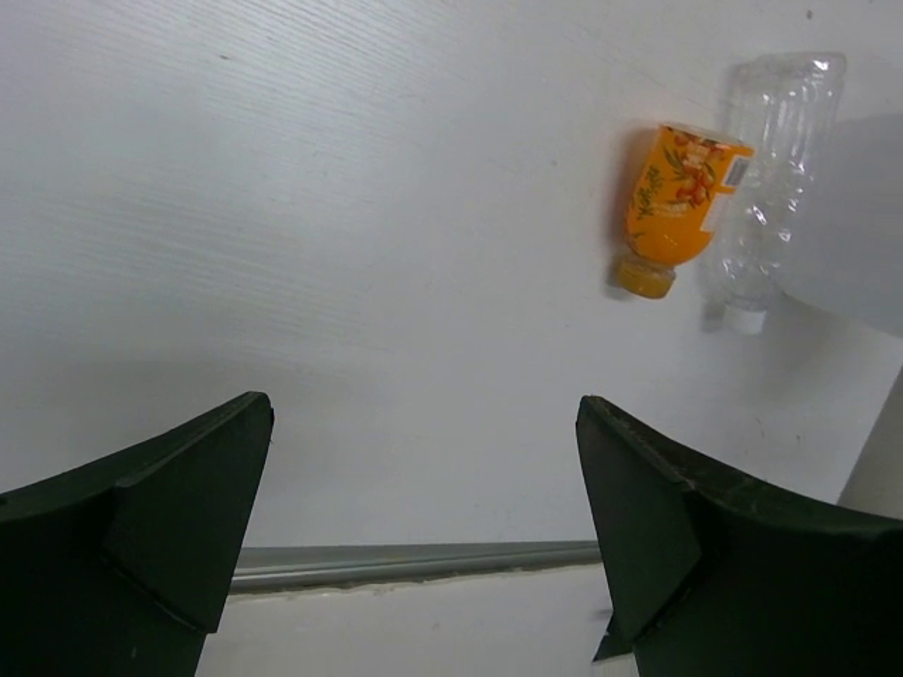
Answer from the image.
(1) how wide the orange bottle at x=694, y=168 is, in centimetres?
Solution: 6 centimetres
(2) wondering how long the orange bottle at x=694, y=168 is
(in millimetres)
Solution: 115 millimetres
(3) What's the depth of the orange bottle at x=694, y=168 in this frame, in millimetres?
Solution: 349 millimetres
